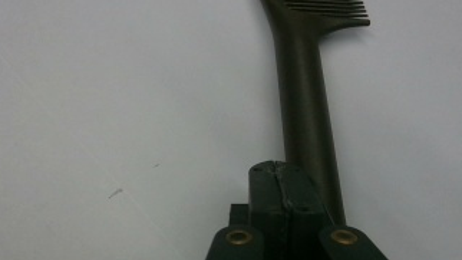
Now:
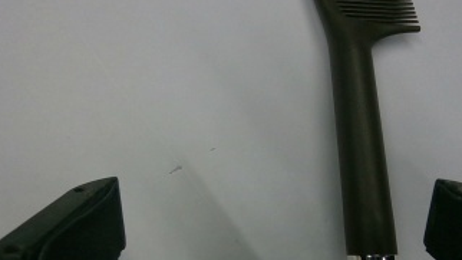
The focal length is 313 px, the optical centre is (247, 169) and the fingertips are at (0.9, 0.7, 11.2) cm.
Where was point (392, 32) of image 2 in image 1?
[340, 26]
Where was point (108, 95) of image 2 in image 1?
[33, 118]
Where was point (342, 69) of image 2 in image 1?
[289, 64]
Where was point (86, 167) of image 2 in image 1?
[8, 201]
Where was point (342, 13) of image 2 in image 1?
[287, 7]
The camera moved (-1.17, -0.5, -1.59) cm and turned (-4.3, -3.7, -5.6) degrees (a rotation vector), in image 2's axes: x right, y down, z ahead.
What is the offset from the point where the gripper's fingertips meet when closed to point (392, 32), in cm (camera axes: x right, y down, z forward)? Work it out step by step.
In image 1: (340, 26)
Lens distortion: small
Without the rotation = (340, 26) rotated by (4.3, 3.7, 5.6) degrees = (382, 4)
Shift in y = 4 − 32 = -28 px
Pixels from centre = 4 − 169 = -165 px
Depth = (focal length × move down − pixels from centre × move ahead) ÷ shift = (313 × (-0.5) − (-165) × (-1.59)) ÷ (-28) = (-156.5 − 262.35) ÷ (-28) = -418.85 ÷ (-28) = 15.0 cm
Right of the camera = (x − centre x) × depth ÷ focal length = (392 − 247) × 15.0 ÷ 313 = 6.9 cm
Down from the camera = (y − centre y) × depth ÷ focal length = (32 − 169) × 15.0 ÷ 313 = -6.6 cm
From the fingertips = (right, down, depth) − fingertips = (6.9, -6.6, 15.0) − (0.9, 0.7, 11.2) = (6.0, -7.3, 3.8) cm
Is that point where the fingertips would close? no
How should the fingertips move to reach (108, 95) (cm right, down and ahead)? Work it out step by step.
In image 1: (33, 118)
Lens distortion: small
Without the rotation = (33, 118) rotated by (4.3, 3.7, 5.6) degrees = (65, 77)
Shift in x = 65 − 108 = -43 px
Pixels from centre = 65 − 247 = -182 px
Depth = (focal length × move right − pixels from centre × move ahead) ÷ shift = (313 × (-1.17) − (-182) × (-1.59)) ÷ (-43) = (-366.21 − 289.38) ÷ (-43) = -655.59 ÷ (-43) = 15.2 cm
Right of the camera = (x − centre x) × depth ÷ focal length = (108 − 247) × 15.2 ÷ 313 = -6.8 cm
Down from the camera = (y − centre y) × depth ÷ focal length = (95 − 169) × 15.2 ÷ 313 = -3.6 cm
From the fingertips = (right, down, depth) − fingertips = (-6.8, -3.6, 15.2) − (0.9, 0.7, 11.2) = (-7.7, -4.3, 4.0) cm
Is that point where the fingertips would close? no
